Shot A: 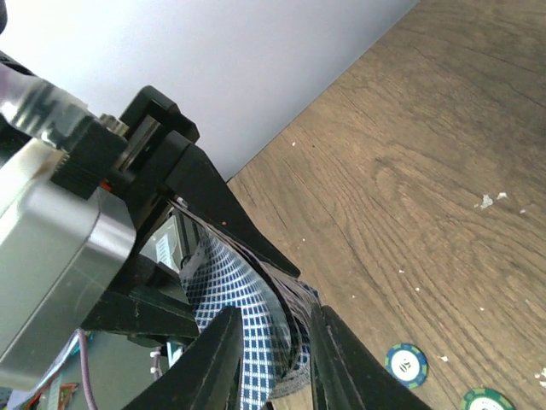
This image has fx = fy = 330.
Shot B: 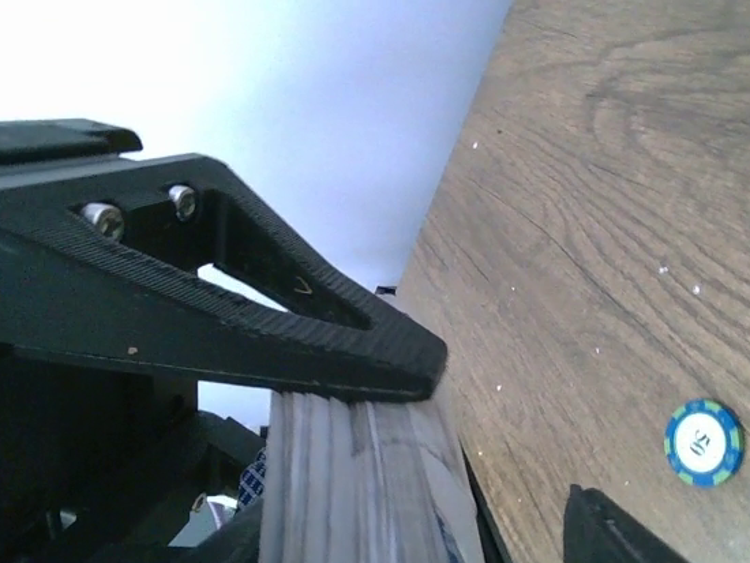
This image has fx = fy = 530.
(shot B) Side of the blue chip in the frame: right.
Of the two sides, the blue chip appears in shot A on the right.
